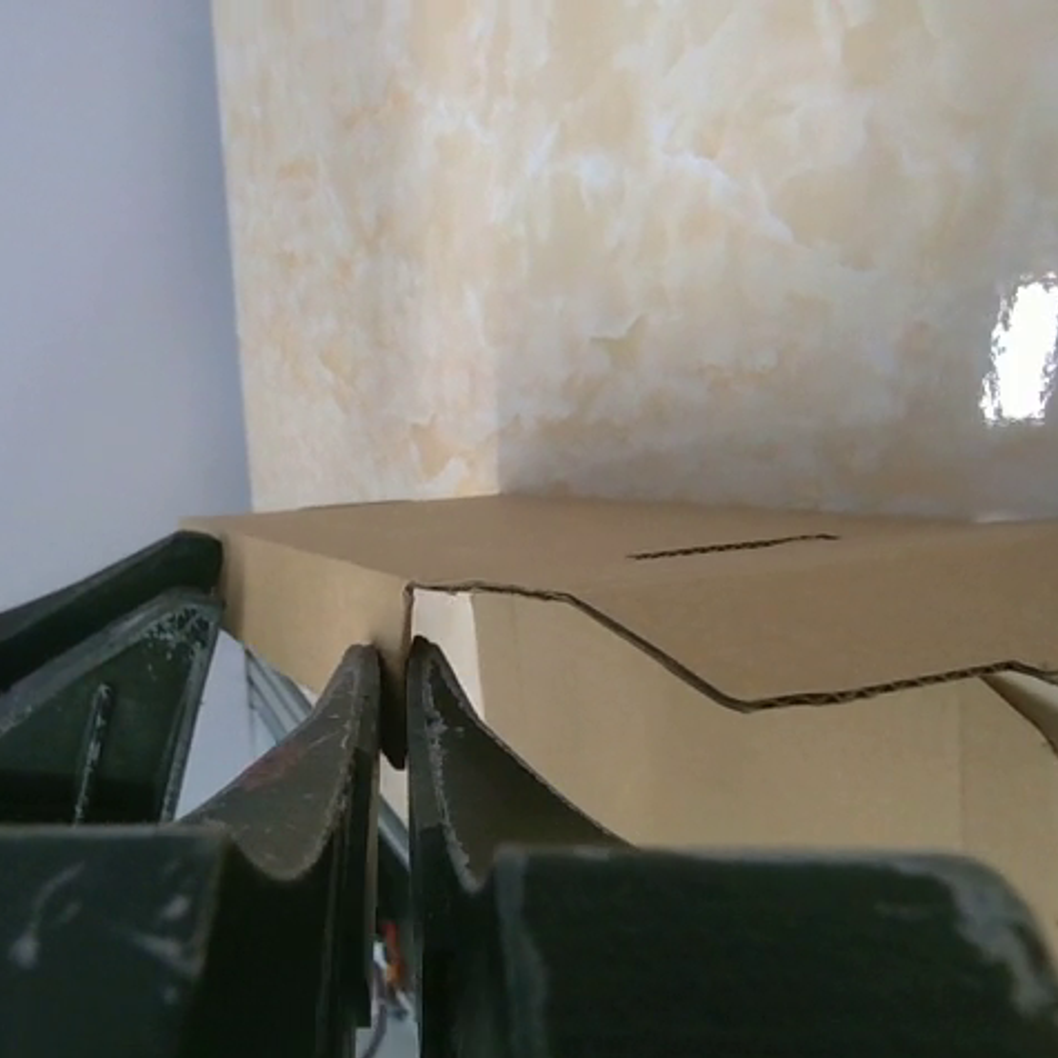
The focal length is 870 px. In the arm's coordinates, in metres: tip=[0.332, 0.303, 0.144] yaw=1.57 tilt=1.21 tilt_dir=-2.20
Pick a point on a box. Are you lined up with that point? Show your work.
Box: at (934, 705)
Where the gripper would land if lowered vertically: (896, 565)
Error right in the image ~ 0.015 m
Error up in the image ~ -0.029 m
Image right, in the arm's axes = (cos(yaw), sin(yaw)) = (cos(1.57), sin(1.57)) = (0.001, 1.000)
Image up, in the arm's axes = (-sin(yaw), cos(yaw)) = (-1.000, 0.001)
Move = error right * image right + error up * image up = 0.015 * (0.001, 1.000) + (-0.029) * (-1.000, 0.001) = (0.029, 0.015) m
New position = tip + move = (0.332, 0.303) + (0.029, 0.015) = (0.361, 0.318) m
Length of the move = sqrt(0.029**2 + 0.015**2) = 0.033 m
Lined up (within 0.02 m)? 0.033 >= 0.02, so no
